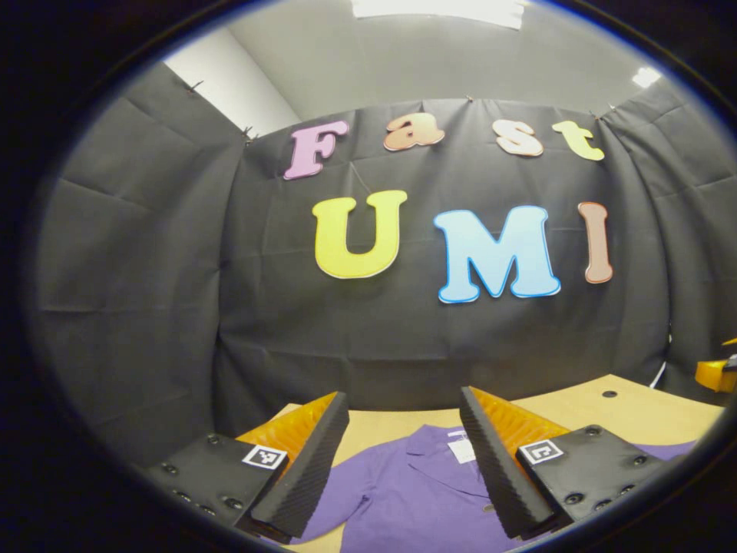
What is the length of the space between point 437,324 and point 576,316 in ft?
1.665

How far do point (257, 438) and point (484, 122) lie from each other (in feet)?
4.448

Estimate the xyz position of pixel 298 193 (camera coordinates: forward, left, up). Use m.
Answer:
(1.024, 0.326, 0.424)

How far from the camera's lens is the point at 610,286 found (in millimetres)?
572

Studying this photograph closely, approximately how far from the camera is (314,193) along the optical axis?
1003 mm

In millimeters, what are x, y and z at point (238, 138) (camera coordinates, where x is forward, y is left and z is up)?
(1209, 899, 1023)

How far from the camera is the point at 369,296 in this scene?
33.32 inches

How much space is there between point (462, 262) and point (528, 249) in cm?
24.1

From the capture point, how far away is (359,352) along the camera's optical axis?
31.95 inches

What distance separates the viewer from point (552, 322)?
63.5 cm

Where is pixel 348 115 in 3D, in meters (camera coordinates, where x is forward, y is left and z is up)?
(1.086, 0.148, 1.011)

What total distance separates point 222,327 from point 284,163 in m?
0.952

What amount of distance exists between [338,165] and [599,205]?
1.154m

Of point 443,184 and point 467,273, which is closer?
point 467,273

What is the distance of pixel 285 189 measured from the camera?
3.436 ft

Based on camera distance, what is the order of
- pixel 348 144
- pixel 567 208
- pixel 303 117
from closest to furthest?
pixel 567 208 < pixel 348 144 < pixel 303 117

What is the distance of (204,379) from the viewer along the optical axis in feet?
2.769

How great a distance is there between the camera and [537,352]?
2.097 ft

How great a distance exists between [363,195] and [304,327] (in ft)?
2.068

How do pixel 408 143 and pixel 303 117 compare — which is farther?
pixel 303 117

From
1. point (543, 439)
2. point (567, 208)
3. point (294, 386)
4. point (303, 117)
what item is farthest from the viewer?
point (303, 117)

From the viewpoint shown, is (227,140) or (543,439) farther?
(227,140)

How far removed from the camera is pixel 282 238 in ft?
3.244
